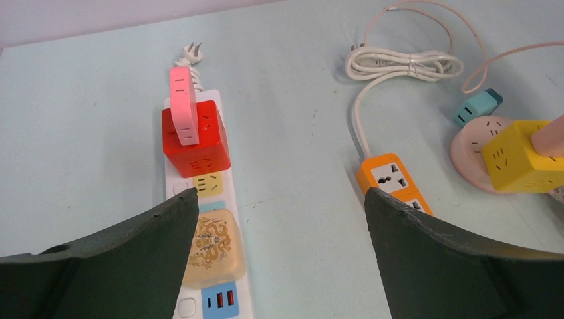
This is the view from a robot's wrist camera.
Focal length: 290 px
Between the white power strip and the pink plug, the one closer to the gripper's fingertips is the pink plug.
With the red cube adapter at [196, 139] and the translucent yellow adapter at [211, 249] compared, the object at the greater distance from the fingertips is the red cube adapter.
